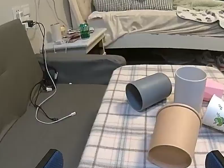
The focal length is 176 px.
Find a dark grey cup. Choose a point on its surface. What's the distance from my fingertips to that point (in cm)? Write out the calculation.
Where the fingertips would meet: pixel (133, 147), depth ~ 13.1 cm
Dark grey cup: pixel (148, 91), depth ~ 40.1 cm
Forward = object depth - fingertip depth = 40.1 - 13.1 = 27.0 cm
Right of the fingertips ~ 3.6 cm
Down from the fingertips ~ -5.8 cm
Distance = sqrt(forward**2 + right**2 + down**2) = sqrt(27.0**2 + 3.6**2 + (-5.8)**2) = 27.8 cm
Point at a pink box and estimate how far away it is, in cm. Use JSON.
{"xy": [214, 89], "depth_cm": 40.8}
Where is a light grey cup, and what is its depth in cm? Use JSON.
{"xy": [190, 85], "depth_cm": 34.3}
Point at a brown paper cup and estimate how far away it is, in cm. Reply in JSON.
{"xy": [176, 137], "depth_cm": 25.4}
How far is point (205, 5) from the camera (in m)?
1.698
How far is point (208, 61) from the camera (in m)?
1.734
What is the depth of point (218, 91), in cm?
40.6
